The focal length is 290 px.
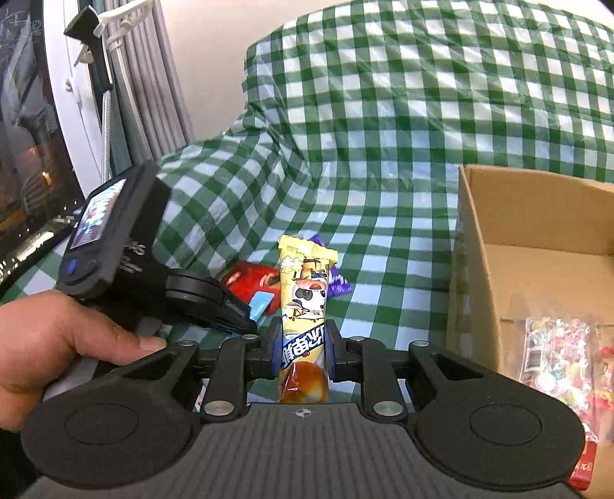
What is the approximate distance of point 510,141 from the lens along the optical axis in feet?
1.245

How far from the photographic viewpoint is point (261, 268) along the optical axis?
15.83 inches

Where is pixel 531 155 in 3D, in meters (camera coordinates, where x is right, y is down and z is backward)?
(0.406, -0.185, -0.371)

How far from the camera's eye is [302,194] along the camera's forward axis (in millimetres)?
544

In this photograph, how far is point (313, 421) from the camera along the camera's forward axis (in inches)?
2.11

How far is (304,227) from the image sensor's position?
1.592ft

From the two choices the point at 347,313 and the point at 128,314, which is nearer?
the point at 128,314

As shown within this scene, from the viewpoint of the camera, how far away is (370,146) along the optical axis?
0.492 meters

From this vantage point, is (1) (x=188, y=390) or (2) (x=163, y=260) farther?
(2) (x=163, y=260)

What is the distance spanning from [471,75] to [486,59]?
4.9cm

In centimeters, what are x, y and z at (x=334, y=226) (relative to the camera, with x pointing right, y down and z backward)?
(4.9, -5.3, -47.3)

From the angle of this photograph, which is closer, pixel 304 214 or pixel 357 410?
pixel 357 410

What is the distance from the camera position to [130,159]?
2.244 ft

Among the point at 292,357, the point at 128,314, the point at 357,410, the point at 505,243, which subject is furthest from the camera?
the point at 505,243

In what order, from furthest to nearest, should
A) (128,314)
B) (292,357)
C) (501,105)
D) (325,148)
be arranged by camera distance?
(325,148), (501,105), (128,314), (292,357)

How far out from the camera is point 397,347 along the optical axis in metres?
0.262

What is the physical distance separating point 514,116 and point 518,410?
52.9cm

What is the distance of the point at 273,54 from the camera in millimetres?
487

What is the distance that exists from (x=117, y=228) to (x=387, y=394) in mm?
130

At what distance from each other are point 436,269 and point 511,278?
10.4 cm

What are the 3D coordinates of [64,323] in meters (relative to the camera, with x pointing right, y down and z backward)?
(-0.125, 0.034, -0.107)

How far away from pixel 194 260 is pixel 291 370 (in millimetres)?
278

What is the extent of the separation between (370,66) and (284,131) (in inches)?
8.36
